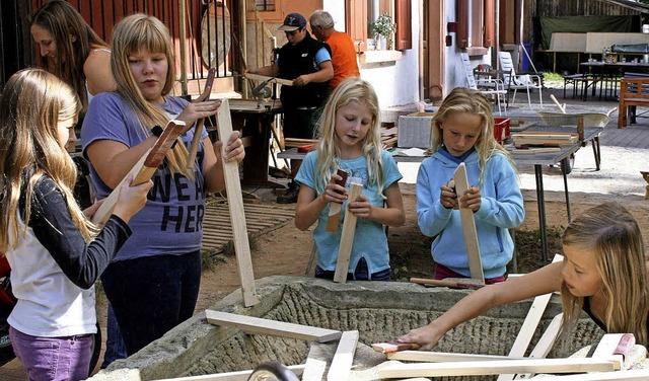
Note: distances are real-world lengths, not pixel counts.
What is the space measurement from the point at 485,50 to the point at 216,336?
60.5ft

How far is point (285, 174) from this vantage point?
1011cm

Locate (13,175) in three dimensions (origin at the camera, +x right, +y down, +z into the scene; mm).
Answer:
(-851, -40, 2434)

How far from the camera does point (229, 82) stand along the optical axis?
10555 millimetres

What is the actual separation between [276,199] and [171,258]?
6.21 m

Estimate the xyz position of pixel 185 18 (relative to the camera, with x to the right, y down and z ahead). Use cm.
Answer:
(-145, -178, 922)

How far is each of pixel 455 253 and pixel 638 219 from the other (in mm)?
4878

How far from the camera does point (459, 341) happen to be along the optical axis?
348 centimetres

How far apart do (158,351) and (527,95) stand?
18699 mm

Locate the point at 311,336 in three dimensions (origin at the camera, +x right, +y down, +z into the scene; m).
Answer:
(-0.04, 0.49, 2.94)

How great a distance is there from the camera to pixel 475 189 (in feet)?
10.9

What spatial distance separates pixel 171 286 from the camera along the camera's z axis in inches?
116

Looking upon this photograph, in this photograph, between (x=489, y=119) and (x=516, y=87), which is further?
(x=516, y=87)

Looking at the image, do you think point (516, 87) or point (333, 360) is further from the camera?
point (516, 87)

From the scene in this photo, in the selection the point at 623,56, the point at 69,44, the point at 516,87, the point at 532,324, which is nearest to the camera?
the point at 532,324

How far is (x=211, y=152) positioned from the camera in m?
3.16

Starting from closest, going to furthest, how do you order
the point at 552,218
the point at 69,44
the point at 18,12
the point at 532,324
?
1. the point at 532,324
2. the point at 69,44
3. the point at 18,12
4. the point at 552,218

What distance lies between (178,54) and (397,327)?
6647 mm

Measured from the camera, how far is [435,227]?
3.67 metres

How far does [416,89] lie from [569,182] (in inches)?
264

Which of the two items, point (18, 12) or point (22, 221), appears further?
point (18, 12)

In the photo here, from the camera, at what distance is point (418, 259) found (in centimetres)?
687

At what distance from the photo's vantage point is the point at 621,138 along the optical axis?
46.8ft
